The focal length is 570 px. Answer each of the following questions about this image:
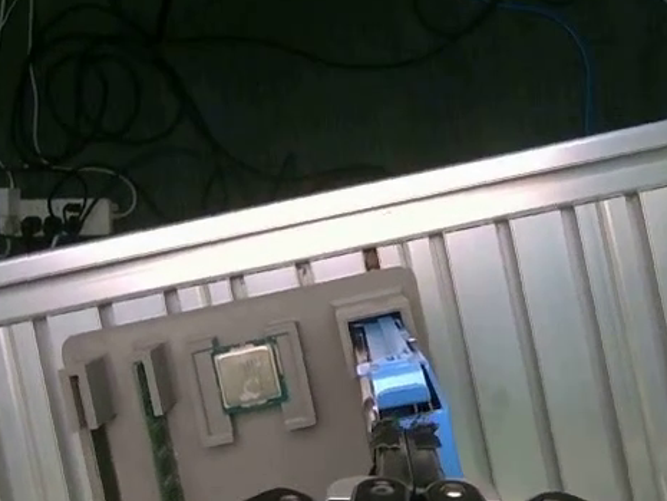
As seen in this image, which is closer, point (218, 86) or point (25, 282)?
point (25, 282)

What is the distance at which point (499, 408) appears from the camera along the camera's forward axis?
0.334 meters

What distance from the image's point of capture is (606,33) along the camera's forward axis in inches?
44.20

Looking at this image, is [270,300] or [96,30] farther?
[96,30]

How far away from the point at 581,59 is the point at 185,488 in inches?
44.19

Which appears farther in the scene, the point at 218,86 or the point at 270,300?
the point at 218,86

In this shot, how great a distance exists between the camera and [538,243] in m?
0.330

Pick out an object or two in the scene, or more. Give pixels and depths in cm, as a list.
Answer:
- pale grey moulded tray [322, 322]: 32.6 cm
- bright metal counter [577, 276]: 33.0 cm
- square processor [248, 375]: 31.5 cm

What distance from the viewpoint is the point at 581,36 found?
1.124 meters

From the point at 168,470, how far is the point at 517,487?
20.0cm

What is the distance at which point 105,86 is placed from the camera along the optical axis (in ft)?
3.759

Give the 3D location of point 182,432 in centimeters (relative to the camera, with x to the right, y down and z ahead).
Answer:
(-8.6, 10.4, 32.9)

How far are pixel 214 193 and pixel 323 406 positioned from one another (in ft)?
2.885

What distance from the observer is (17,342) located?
33.5 cm

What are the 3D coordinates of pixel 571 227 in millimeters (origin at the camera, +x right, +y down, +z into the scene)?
(140, -14, 329)

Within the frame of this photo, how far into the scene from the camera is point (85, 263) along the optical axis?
33.3 cm

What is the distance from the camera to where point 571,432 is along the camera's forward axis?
1.095 ft

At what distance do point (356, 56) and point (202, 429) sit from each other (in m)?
0.952
